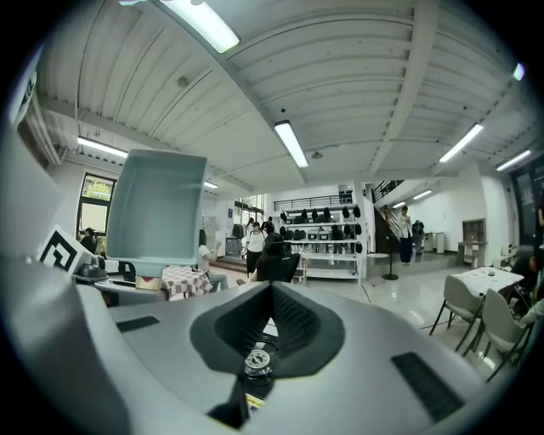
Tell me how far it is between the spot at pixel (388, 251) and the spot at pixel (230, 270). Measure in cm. 456.1 cm.
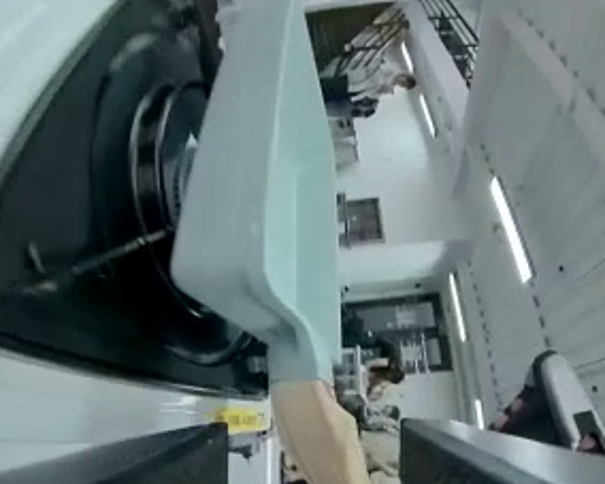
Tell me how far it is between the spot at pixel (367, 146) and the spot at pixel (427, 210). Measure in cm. 154.8 cm.
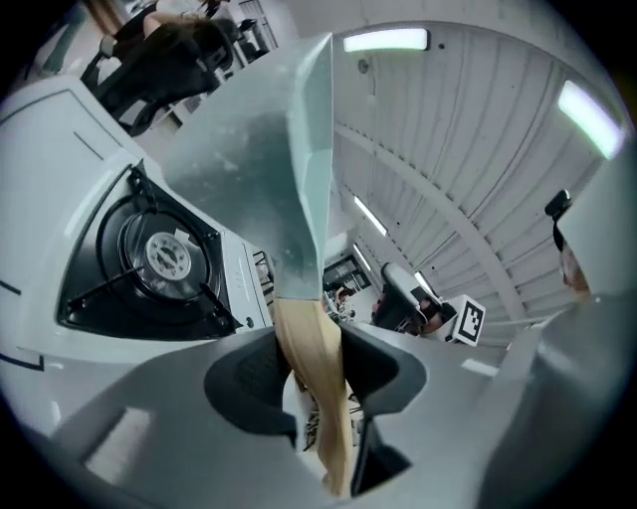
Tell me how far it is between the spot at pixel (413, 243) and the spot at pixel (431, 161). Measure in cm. 180.7 cm.
